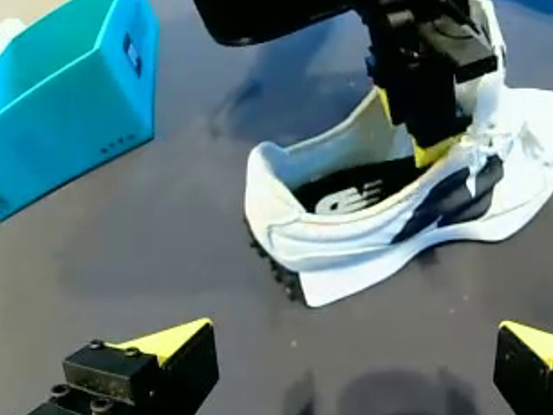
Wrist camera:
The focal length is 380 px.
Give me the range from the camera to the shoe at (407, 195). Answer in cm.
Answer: roughly 21.4 cm
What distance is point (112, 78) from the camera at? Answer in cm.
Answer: roughly 37.8 cm
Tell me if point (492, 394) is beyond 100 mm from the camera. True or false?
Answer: true
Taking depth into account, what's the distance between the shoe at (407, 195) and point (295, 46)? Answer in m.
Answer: roughly 0.355 m
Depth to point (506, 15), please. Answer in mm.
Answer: roughly 429 mm
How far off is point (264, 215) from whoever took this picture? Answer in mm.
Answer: roughly 224 mm
